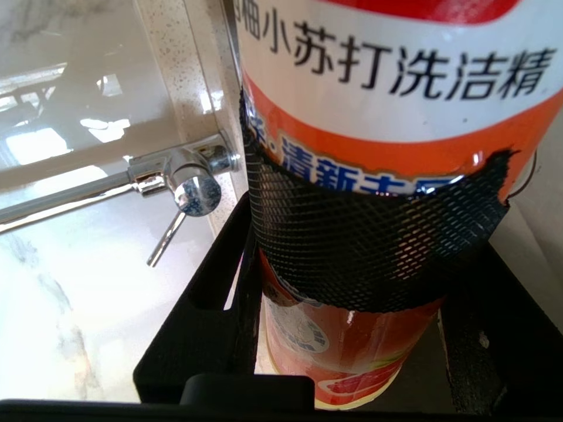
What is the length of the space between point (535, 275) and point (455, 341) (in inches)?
13.85

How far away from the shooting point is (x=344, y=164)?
6.2cm

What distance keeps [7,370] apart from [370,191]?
2.140 feet

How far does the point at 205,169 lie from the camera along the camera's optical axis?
1.275ft

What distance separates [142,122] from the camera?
1.477ft

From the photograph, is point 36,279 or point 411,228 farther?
point 36,279

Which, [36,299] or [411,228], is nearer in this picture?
[411,228]

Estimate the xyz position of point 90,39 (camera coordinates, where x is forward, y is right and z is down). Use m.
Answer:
(0.396, -0.190, -0.171)

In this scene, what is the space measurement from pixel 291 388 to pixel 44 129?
0.448 m

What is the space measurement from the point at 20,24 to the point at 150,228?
25.7 cm

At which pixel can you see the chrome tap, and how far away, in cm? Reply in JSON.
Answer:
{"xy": [186, 181], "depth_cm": 37.7}

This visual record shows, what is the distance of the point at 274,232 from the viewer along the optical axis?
0.274 ft

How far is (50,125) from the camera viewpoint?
1.372 feet

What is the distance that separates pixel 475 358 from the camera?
0.083 meters

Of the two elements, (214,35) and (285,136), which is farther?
(214,35)

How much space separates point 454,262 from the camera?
7.9cm

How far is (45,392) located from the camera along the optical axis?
1.914 feet

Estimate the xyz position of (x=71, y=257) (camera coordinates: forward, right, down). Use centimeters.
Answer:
(50.0, -26.4, 5.8)
